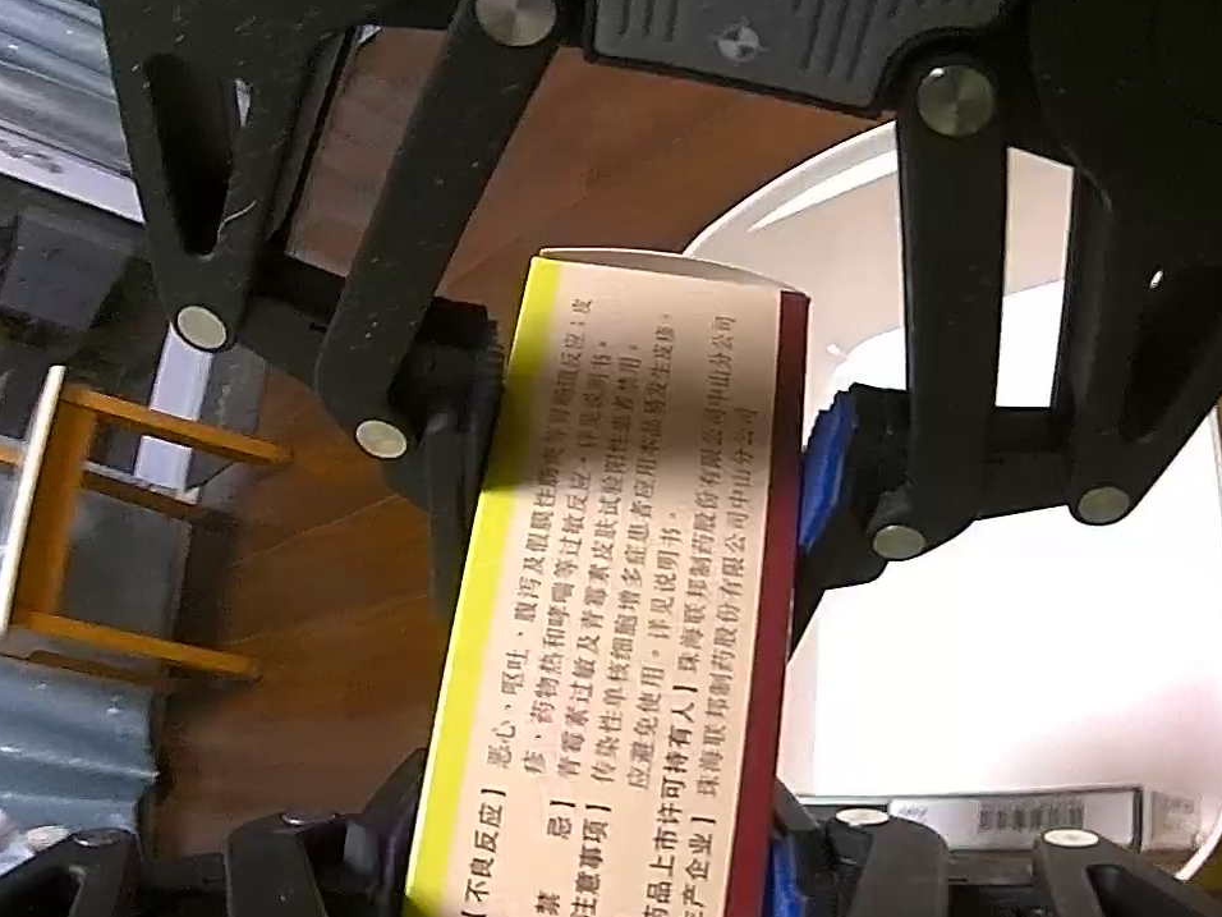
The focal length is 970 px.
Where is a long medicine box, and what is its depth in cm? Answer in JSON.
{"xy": [618, 641], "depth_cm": 12.1}
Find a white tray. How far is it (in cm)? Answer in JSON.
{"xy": [1102, 679], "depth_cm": 33.0}
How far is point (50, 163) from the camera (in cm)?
179.2
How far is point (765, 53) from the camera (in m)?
0.074
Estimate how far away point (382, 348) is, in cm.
10.7
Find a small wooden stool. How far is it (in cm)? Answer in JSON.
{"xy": [59, 525], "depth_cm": 120.0}
